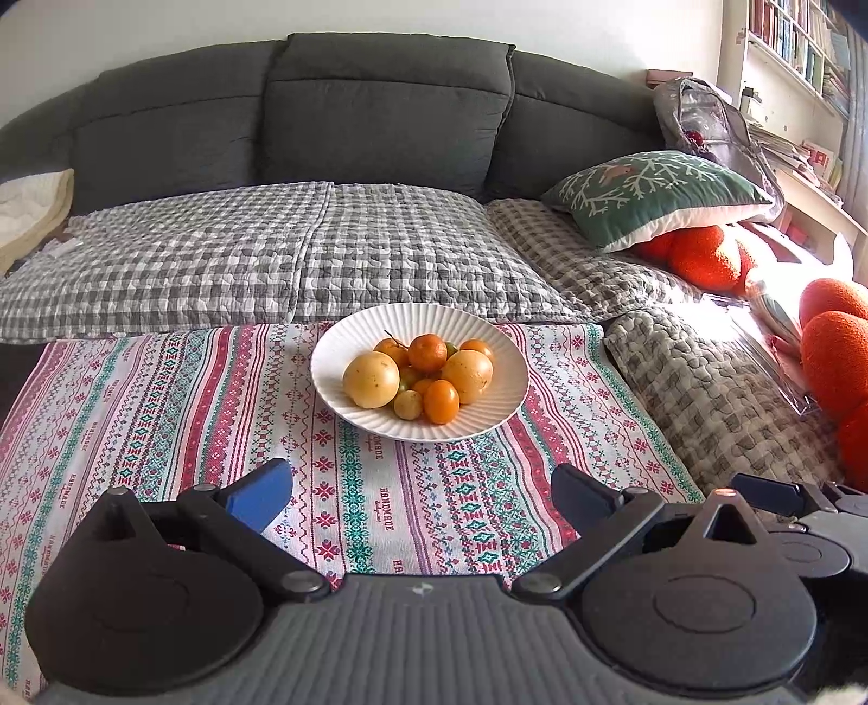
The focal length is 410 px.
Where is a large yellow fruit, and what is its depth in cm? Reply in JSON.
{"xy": [372, 378], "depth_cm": 33.1}
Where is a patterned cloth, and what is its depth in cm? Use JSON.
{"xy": [163, 411], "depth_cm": 35.0}
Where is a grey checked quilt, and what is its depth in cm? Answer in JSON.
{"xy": [270, 250], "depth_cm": 50.0}
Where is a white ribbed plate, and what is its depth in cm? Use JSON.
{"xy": [337, 347], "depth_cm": 40.5}
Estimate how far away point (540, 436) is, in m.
0.368
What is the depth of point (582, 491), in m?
0.110
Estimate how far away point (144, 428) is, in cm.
33.1
